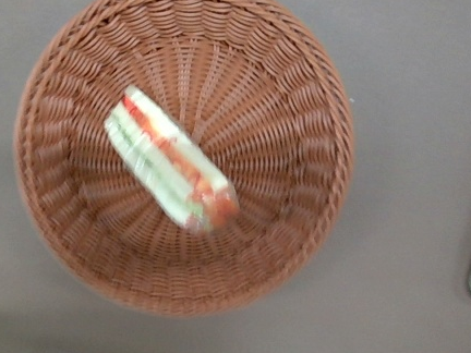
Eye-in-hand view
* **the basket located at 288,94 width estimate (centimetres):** 28.7
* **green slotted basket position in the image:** not in the image
